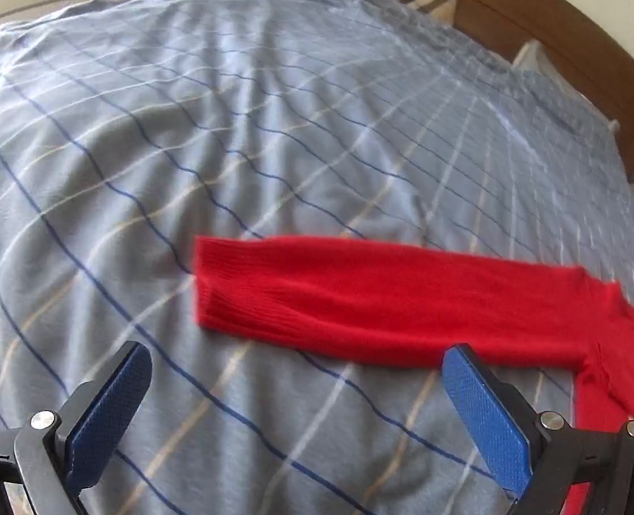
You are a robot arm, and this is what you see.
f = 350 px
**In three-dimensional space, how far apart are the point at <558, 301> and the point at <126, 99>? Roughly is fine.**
448 mm.

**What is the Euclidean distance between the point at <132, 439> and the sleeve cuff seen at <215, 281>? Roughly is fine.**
90 mm.

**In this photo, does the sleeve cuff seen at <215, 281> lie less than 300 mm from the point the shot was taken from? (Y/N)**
Y.

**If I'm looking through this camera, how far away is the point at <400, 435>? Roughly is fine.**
168 mm.

